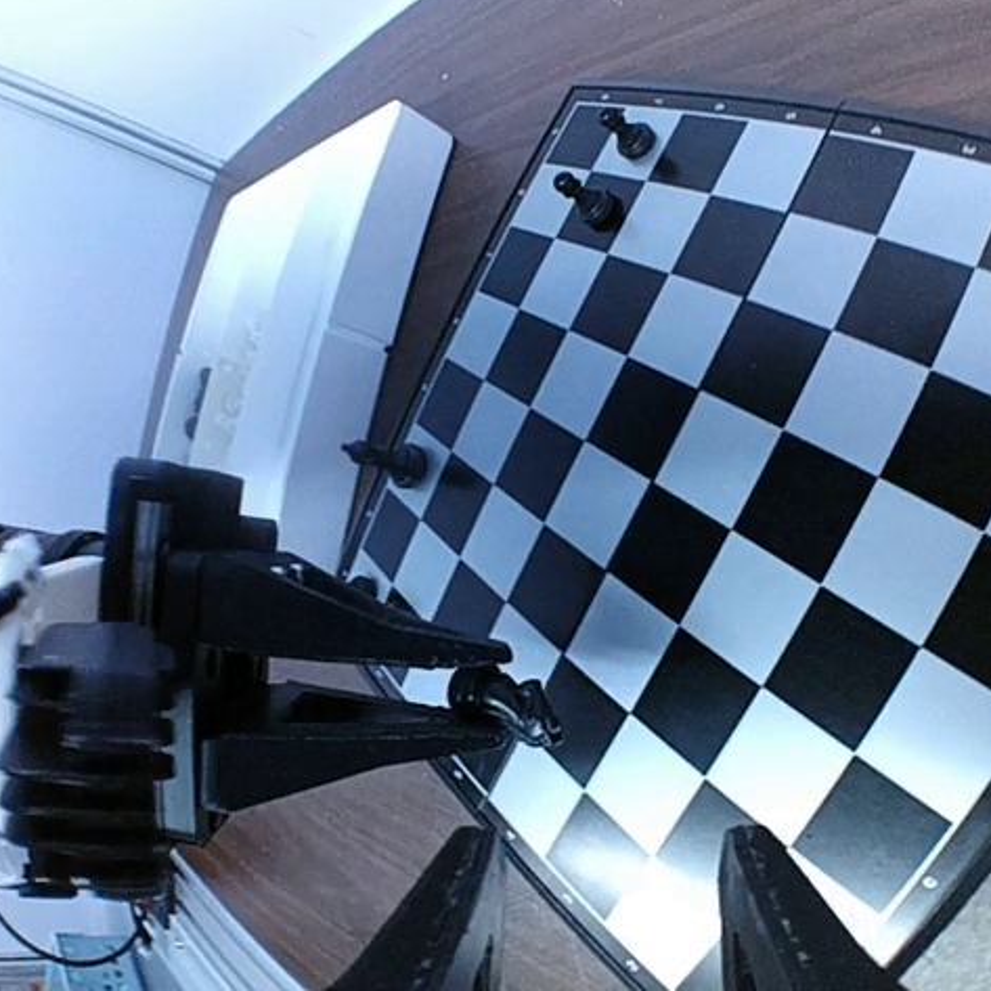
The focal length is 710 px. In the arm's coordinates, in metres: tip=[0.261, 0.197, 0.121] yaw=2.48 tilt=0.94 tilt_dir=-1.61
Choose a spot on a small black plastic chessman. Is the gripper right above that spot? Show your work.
Small black plastic chessman: pixel (600, 206)
Going straight down, the gripper lands at: (845, 780)
Offset right in the image ≈ -0.065 m
Offset up in the image ≈ 0.196 m
Image right, in the arm's axes = (cos(yaw), sin(yaw)) = (cos(2.48), sin(2.48)) = (-0.789, 0.614)
Image up, in the arm's axes = (-sin(yaw), cos(yaw)) = (-0.614, -0.789)
Move = offset right × image right + offset up × image up = -0.065 × (-0.789, 0.614) + 0.196 × (-0.614, -0.789) = (-0.069, -0.195) m
New position = tip + move = (0.261, 0.197) + (-0.069, -0.195) = (0.192, 0.002) m
Length of the move = √((-0.069)² + (-0.195)²) = 0.207 m
Lined up (within 0.02 m)? 0.207 ≥ 0.02, so no
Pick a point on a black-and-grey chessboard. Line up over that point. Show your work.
Black-and-grey chessboard: pixel (824, 457)
Going straight down, the gripper lands at: (845, 780)
Offset right in the image ≈ 0.001 m
Offset up in the image ≈ 0.085 m
Image right, in the arm's axes = (cos(yaw), sin(yaw)) = (cos(2.48), sin(2.48)) = (-0.789, 0.614)
Image up, in the arm's axes = (-sin(yaw), cos(yaw)) = (-0.614, -0.789)
Move = offset right × image right + offset up × image up = 0.001 × (-0.789, 0.614) + 0.085 × (-0.614, -0.789) = (-0.053, -0.066) m
New position = tip + move = (0.261, 0.197) + (-0.053, -0.066) = (0.208, 0.131) m
Length of the move = √((-0.053)² + (-0.066)²) = 0.085 m
Lined up before moving (within 0.02 m)? 0.085 ≥ 0.02, so no
